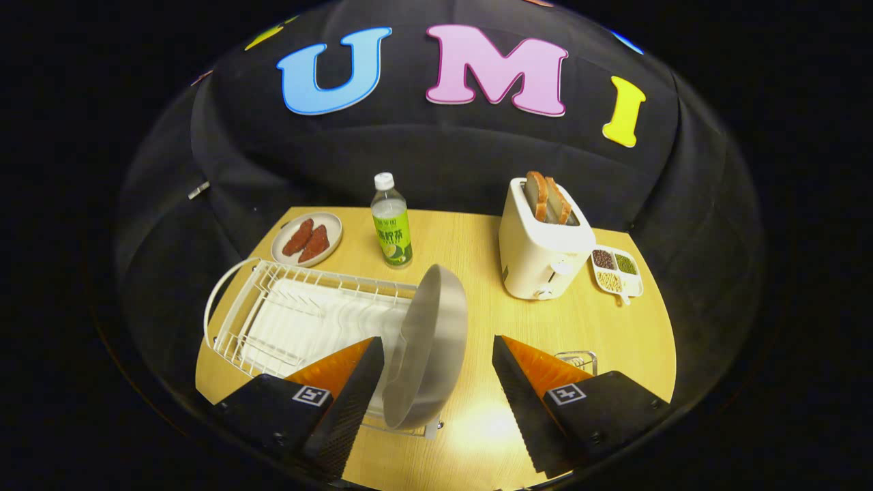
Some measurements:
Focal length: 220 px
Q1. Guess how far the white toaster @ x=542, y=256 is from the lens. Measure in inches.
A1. 11.7 in

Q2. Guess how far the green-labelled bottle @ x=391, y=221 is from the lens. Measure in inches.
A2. 13.9 in

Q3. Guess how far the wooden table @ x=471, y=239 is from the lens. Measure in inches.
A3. 20.0 in

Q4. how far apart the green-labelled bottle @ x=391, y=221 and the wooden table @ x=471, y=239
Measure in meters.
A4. 0.218 m

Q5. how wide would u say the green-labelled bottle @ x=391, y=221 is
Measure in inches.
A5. 2.3 in

